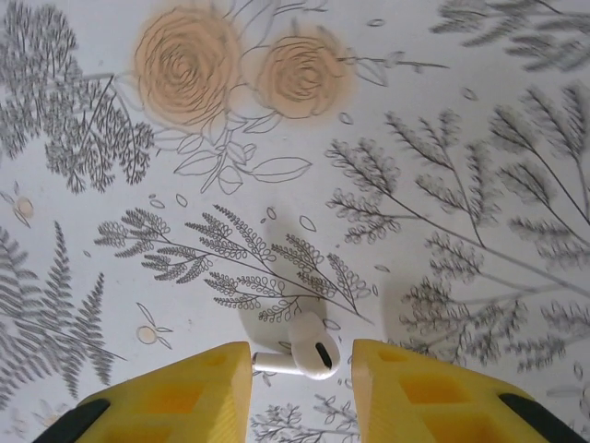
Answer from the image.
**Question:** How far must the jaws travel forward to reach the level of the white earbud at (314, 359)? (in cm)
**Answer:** 1.8 cm

